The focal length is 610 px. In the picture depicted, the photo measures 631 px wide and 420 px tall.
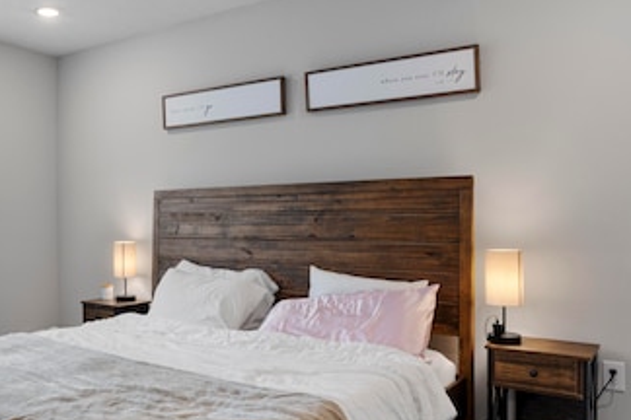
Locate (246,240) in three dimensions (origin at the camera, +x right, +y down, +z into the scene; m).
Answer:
(-0.46, 0.20, 3.93)

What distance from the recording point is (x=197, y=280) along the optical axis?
3.77 metres

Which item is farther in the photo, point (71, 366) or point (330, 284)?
point (330, 284)

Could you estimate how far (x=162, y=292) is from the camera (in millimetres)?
3802

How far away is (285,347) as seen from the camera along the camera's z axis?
2943 millimetres

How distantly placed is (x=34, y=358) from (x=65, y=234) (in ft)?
8.44

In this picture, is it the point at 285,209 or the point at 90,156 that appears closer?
the point at 285,209

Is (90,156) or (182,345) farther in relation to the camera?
(90,156)

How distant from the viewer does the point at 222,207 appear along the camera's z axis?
13.3 feet

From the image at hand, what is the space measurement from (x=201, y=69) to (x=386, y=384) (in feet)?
8.75

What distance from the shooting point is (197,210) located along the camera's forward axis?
13.6 ft

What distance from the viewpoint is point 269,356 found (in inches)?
109

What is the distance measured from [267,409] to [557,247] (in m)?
1.86

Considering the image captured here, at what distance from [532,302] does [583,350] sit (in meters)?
0.39

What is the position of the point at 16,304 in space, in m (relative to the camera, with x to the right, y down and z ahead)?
(-2.38, 0.75, 4.53)

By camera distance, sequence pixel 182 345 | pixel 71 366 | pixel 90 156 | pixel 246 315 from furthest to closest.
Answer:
pixel 90 156 → pixel 246 315 → pixel 182 345 → pixel 71 366

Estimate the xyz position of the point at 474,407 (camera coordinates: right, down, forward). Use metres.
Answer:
(0.78, 1.01, 3.30)

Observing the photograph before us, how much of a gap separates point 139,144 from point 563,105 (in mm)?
2802

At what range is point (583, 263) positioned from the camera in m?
3.19

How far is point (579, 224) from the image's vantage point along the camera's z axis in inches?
126

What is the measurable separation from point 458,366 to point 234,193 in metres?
1.70

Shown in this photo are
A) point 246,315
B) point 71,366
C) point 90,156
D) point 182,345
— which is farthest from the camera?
point 90,156

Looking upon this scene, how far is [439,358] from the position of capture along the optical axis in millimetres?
3104
